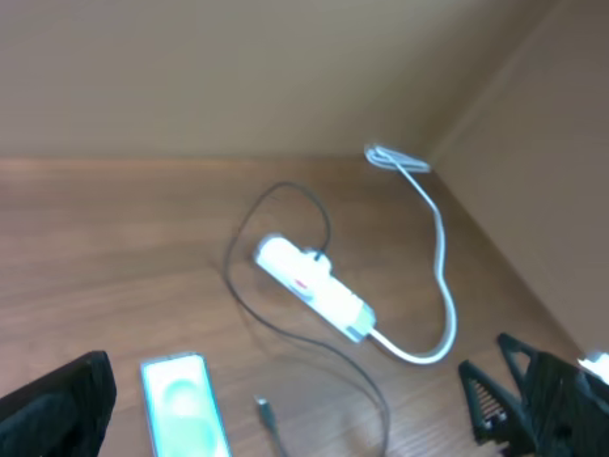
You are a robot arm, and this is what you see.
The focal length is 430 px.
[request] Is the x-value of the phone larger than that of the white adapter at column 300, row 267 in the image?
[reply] no
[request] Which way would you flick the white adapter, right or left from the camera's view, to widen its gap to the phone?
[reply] right
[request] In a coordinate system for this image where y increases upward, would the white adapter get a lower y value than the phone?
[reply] no
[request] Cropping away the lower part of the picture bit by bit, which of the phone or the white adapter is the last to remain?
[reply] the white adapter
